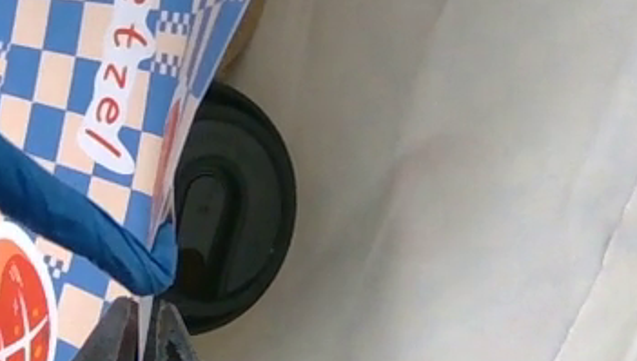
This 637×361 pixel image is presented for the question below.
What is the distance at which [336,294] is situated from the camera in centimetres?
30.1

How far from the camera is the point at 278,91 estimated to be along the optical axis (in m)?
0.314

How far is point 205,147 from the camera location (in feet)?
0.825

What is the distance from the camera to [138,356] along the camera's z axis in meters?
0.110

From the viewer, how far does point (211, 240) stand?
255 mm
